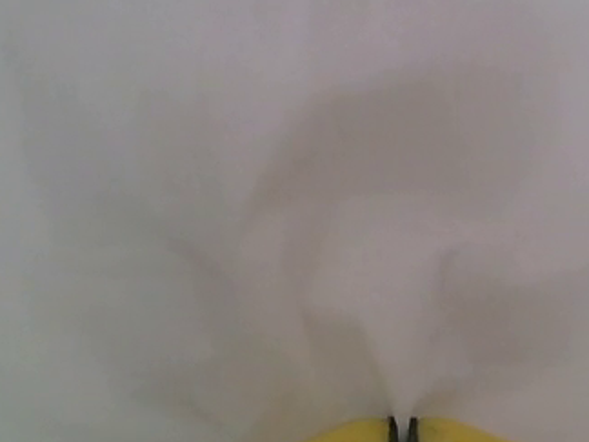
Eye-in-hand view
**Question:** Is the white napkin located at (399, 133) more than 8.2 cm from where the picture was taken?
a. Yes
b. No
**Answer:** a. Yes

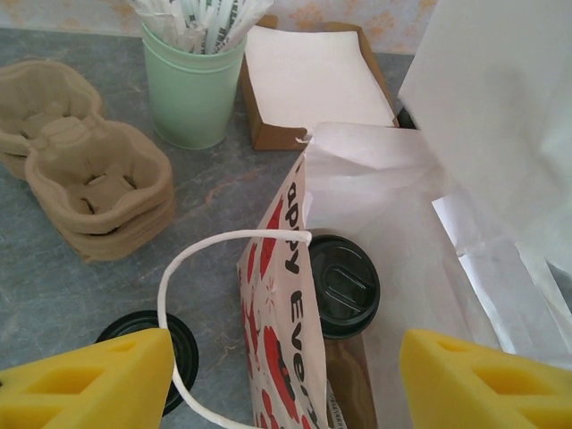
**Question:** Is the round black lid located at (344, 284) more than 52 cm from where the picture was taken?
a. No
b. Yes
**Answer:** a. No

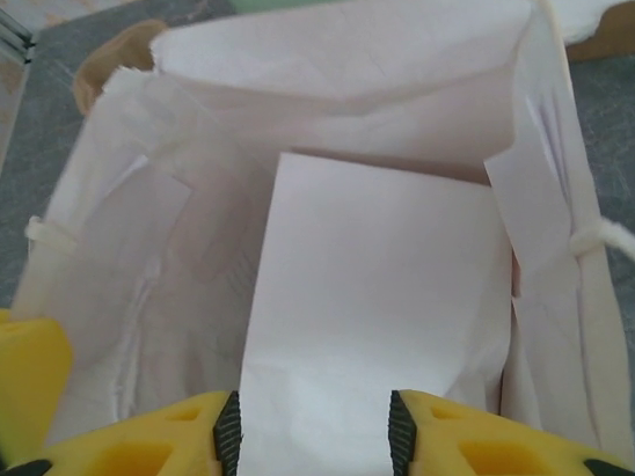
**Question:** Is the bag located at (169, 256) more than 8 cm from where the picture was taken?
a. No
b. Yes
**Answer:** b. Yes

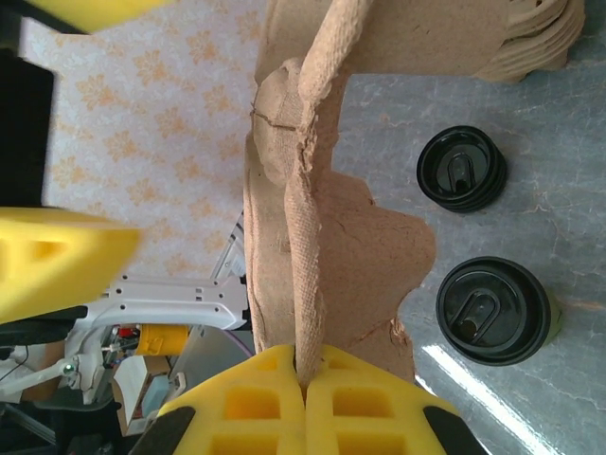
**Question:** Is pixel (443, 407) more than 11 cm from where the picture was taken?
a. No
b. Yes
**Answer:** a. No

